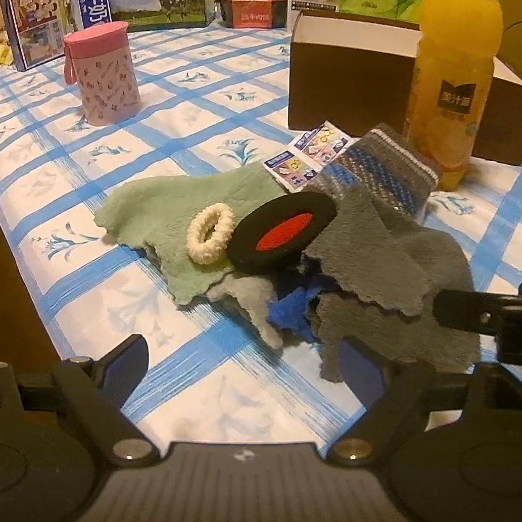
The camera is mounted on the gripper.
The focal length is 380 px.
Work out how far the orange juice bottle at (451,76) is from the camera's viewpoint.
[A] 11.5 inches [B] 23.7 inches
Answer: A
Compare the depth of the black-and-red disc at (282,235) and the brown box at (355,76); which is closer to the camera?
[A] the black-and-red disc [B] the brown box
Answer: A
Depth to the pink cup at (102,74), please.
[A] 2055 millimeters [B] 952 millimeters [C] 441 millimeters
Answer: C
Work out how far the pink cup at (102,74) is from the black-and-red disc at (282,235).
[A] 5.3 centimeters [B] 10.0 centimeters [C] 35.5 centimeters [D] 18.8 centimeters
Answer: C
